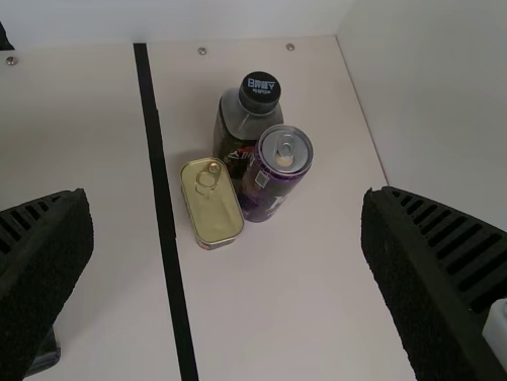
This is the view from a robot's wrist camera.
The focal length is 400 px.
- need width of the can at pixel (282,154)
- 0.051 meters
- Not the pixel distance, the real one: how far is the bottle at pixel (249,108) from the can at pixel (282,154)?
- 0.057 meters
